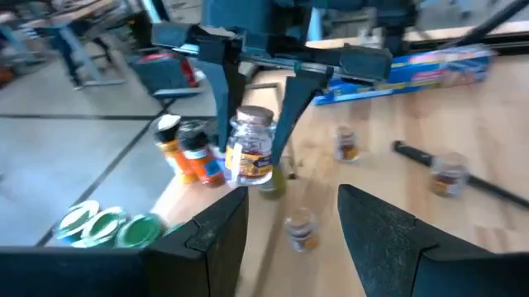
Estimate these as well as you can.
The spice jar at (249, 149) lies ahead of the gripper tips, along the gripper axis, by 97 millimeters.
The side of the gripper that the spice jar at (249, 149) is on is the left.
